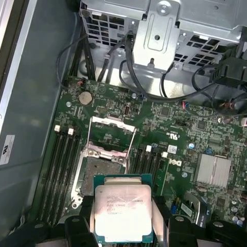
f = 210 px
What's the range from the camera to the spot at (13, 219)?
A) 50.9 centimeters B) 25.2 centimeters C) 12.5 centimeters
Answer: B)
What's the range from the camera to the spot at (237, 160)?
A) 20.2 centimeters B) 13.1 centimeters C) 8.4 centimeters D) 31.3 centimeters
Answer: D)
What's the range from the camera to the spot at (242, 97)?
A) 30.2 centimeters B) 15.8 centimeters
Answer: A)
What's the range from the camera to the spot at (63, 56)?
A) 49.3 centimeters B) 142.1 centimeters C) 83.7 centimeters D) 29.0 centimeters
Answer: D)
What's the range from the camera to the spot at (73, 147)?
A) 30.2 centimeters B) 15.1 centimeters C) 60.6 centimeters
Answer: A)
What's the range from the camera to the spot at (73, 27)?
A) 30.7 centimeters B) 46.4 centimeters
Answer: A)
